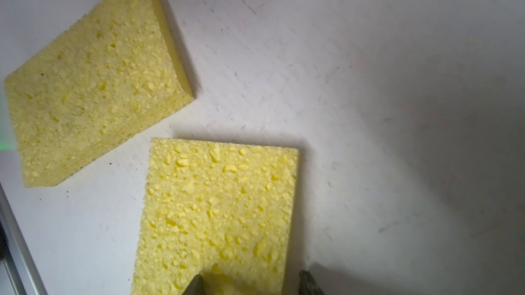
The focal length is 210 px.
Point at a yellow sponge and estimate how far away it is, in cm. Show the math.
Position in the image: (103, 83)
Edges: (58, 36), (123, 141)
Apparent size = √((123 - 58)² + (141 - 36)²) = 123 px
Actual size ≈ 7.5 cm
Distance from the camera = focal length · actual size / apparent size = 210 · 7.5 / 123 = 12.8 cm
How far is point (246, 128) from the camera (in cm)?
10.9
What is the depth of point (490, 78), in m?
0.084
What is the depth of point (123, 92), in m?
0.114
